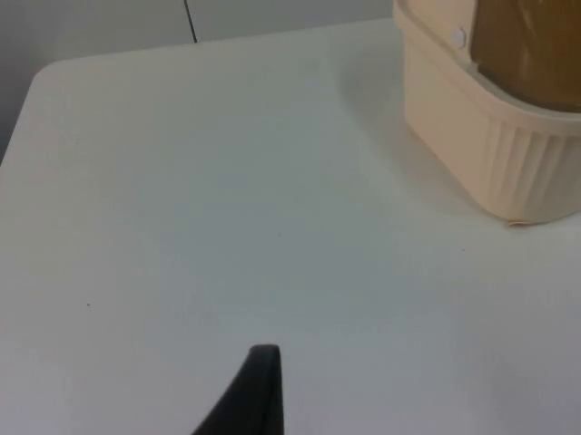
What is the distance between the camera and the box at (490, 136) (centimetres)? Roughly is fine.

around 45 cm

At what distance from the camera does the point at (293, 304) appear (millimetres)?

around 465 mm

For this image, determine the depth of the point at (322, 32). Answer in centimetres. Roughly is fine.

around 75 cm

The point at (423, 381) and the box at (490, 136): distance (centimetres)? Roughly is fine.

around 20 cm

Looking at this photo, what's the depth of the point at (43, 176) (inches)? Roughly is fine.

around 24 in

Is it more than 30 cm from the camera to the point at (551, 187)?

yes

